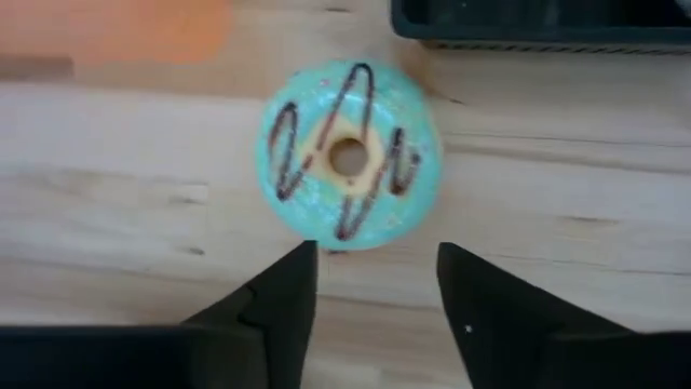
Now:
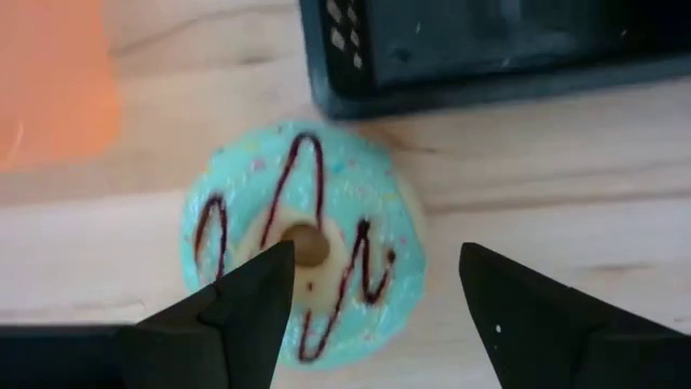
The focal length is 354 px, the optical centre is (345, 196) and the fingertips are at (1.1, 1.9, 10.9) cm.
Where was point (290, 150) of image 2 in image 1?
[349, 75]
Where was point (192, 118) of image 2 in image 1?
[279, 47]
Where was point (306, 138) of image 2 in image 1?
[362, 67]
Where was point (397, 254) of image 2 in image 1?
[421, 159]
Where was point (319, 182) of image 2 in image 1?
[368, 99]
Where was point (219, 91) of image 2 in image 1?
[303, 29]
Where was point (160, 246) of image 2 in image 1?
[235, 142]
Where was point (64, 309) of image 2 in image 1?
[145, 180]
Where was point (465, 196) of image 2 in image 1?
[477, 141]
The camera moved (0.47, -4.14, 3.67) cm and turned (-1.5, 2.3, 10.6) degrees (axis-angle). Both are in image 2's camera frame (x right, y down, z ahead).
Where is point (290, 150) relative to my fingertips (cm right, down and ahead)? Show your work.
In image 1: (349, 75)
Lens distortion: small
With the camera's turn undone = (349, 75) rotated by (1.5, -2.3, -10.6) degrees = (311, 67)
Shift in y = 67 - 150 = -83 px
Pixels from centre = 67 - 196 = -129 px
Depth = (focal length * move down - pixels from centre * move ahead) / shift = (354 * (-4.14) - (-129) * 3.67) / (-83) = (-1465.56 - (-473.43)) / (-83) = -992.13 / (-83) = 12.0 cm
Right of the camera = (x - centre x) * depth / focal length = (290 - 345) * 12.0 / 354 = -1.9 cm
Down from the camera = (y - centre y) * depth / focal length = (150 - 196) * 12.0 / 354 = -1.6 cm
From the fingertips = (right, down, depth) - fingertips = (-1.9, -1.6, 12.0) - (1.1, 1.9, 10.9) = (-3.0, -3.5, 1.1) cm
Between the fingers? no
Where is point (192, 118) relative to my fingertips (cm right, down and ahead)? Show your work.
In image 1: (279, 47)
Lens distortion: small
With the camera's turn undone = (279, 47) rotated by (1.5, -2.3, -10.6) degrees = (236, 51)
Shift in y = 51 - 118 = -67 px
Pixels from centre = 51 - 196 = -145 px
Depth = (focal length * move down - pixels from centre * move ahead) / shift = (354 * (-4.14) - (-145) * 3.67) / (-67) = (-1465.56 - (-532.15)) / (-67) = -933.41 / (-67) = 13.9 cm
Right of the camera = (x - centre x) * depth / focal length = (192 - 345) * 13.9 / 354 = -6.0 cm
Down from the camera = (y - centre y) * depth / focal length = (118 - 196) * 13.9 / 354 = -3.1 cm
From the fingertips = (right, down, depth) - fingertips = (-6.0, -3.1, 13.9) - (1.1, 1.9, 10.9) = (-7.1, -5.0, 3.0) cm
Between the fingers? no
